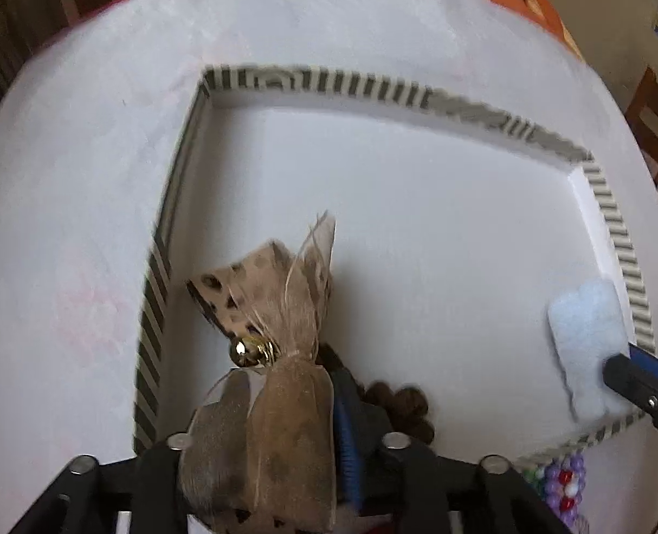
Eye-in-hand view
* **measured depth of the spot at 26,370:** 11cm
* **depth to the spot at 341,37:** 22cm
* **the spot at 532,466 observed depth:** 14cm
